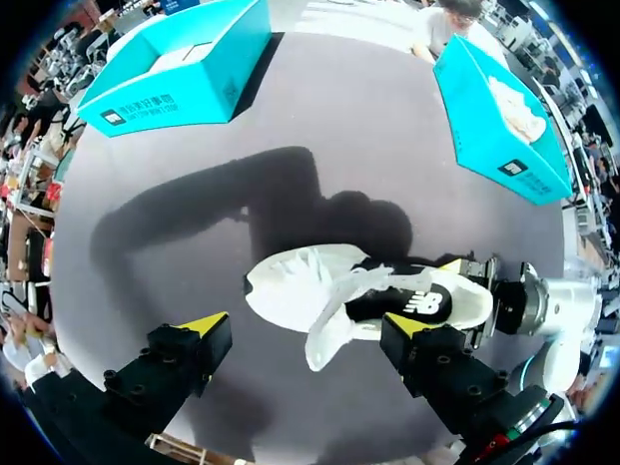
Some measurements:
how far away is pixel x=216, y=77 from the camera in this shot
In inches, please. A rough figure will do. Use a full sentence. The depth of pixel x=216, y=77 is 8 in.
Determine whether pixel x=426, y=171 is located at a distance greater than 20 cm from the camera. Yes.
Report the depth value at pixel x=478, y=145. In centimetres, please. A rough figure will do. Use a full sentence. Along the camera's viewing axis, pixel x=478, y=145 is 24 cm out.
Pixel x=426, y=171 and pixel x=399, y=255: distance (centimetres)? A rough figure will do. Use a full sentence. In the real scene, pixel x=426, y=171 and pixel x=399, y=255 are separated by 15 cm, point to point.
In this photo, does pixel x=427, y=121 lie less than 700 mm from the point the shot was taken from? Yes.
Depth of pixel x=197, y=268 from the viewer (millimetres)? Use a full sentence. From the viewpoint of this photo, pixel x=197, y=268 is 268 mm away.
